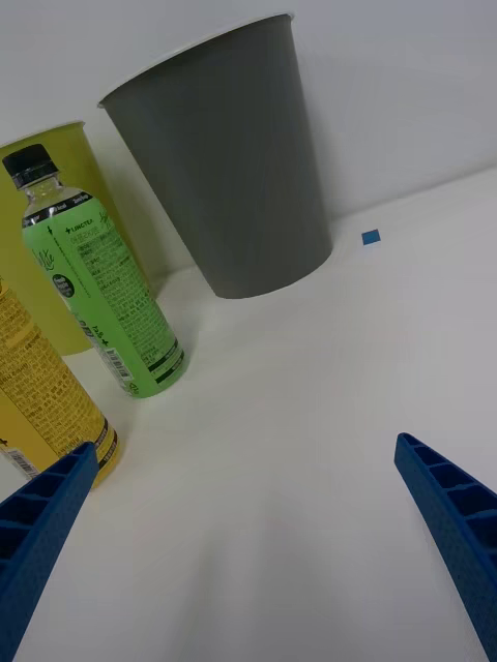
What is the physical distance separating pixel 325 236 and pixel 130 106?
0.760ft

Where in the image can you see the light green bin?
(47, 287)

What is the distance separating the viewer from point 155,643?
0.18 metres

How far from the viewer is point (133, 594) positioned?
200 millimetres

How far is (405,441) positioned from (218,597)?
0.375 ft

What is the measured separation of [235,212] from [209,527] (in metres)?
0.28

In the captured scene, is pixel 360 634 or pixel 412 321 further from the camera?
pixel 412 321

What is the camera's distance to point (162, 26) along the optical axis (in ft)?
1.51

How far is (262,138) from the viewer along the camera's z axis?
1.193 feet

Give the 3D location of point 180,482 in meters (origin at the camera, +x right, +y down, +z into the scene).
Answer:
(-0.041, 0.094, 0.252)

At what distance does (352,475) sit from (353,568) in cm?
4.8

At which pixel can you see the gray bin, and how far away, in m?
(234, 166), 0.370 m

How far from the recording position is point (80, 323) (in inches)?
12.58

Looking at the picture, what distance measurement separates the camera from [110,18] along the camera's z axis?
0.46 meters

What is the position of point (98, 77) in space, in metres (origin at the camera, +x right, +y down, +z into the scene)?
(-0.183, -0.316, 0.498)

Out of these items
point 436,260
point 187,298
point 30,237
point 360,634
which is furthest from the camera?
point 187,298

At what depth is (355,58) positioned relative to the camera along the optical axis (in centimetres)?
45.4

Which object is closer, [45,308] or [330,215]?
[45,308]

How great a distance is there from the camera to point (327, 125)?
1.625 feet
